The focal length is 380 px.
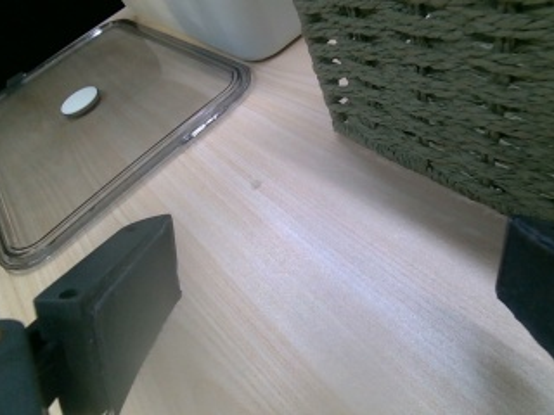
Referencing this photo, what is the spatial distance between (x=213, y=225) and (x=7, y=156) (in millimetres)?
247

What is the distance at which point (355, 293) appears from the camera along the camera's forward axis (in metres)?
0.15

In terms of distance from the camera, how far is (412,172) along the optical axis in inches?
6.69

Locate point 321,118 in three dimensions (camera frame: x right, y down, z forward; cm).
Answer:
(2.6, -5.2, 21.7)

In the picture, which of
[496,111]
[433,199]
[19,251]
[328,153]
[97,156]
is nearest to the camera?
[496,111]

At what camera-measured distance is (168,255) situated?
0.09 metres

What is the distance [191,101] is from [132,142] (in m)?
0.05

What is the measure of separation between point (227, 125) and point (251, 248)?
0.333ft

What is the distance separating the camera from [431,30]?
0.367 ft

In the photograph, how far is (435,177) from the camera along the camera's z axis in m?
0.16

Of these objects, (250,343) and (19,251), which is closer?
(250,343)

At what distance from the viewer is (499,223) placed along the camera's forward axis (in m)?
0.14

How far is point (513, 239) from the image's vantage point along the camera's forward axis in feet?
0.27

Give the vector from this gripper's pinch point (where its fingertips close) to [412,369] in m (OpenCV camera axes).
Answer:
(0.029, 0.048, 0.012)

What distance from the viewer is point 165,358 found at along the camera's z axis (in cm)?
16.2

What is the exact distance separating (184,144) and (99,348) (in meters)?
0.20

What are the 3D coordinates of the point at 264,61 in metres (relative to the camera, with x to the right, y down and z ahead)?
(-0.009, -0.109, 0.280)

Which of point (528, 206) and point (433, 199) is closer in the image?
point (528, 206)

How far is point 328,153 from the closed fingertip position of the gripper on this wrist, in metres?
0.10

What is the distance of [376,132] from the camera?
0.563 ft

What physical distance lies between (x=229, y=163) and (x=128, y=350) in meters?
0.16

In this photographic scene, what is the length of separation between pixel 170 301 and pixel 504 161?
4.52 inches

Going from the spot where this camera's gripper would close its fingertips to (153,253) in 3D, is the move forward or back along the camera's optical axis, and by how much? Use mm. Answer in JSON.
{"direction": "back", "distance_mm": 26}

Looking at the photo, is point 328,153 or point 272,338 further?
point 328,153

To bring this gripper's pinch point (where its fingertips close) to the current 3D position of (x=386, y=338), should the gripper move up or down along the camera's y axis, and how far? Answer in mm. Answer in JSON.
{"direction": "down", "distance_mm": 41}

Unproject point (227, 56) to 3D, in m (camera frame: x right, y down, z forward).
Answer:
(-0.039, -0.121, 0.302)

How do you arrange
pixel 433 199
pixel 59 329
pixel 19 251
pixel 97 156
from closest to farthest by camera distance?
pixel 59 329
pixel 433 199
pixel 19 251
pixel 97 156
